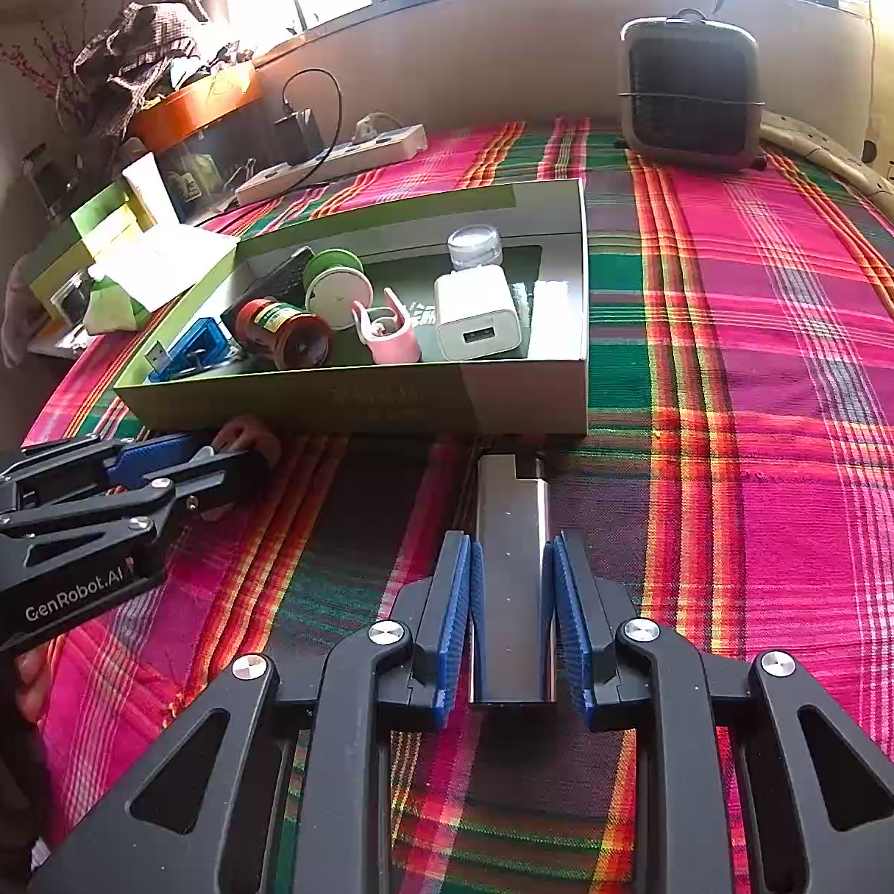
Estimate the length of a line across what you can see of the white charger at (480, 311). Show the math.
Physical span ~ 3.1 cm
Opposite edges: (436, 322), (513, 303)
Span in the image = sqrt((513 - 436)**2 + (322 - 303)**2) = 79 px
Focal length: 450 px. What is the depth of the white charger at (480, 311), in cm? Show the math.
Depth = focal length * physical span / span in the image = 450 * 3.1 / 79 = 17.7 cm
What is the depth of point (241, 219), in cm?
43.1
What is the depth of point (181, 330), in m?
0.224
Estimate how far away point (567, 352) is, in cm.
18.2
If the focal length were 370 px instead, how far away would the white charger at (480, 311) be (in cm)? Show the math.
Depth = focal length * physical span / span in the image = 370 * 3.1 / 79 = 14.5 cm
